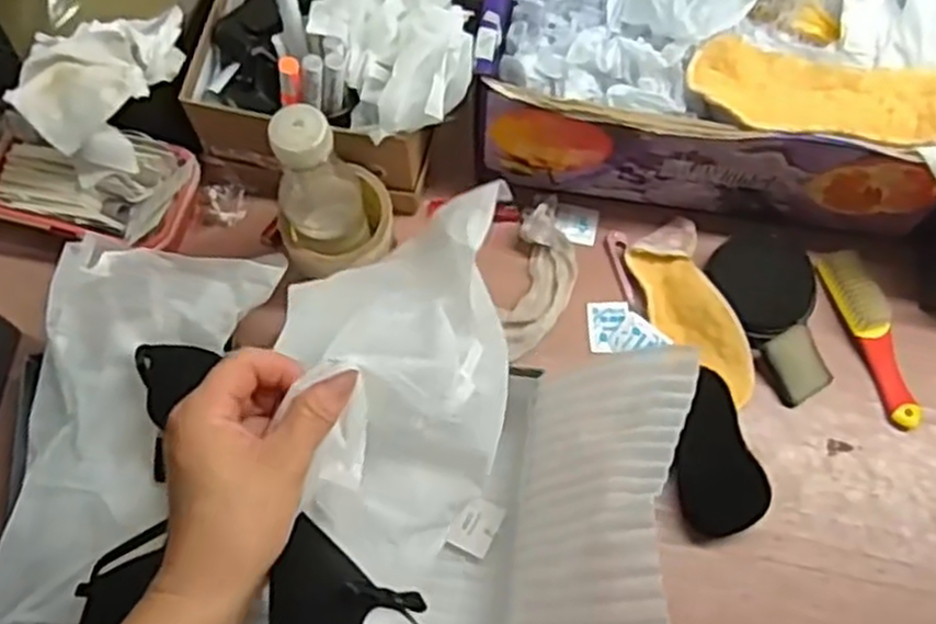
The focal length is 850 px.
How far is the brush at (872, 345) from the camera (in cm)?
71.3
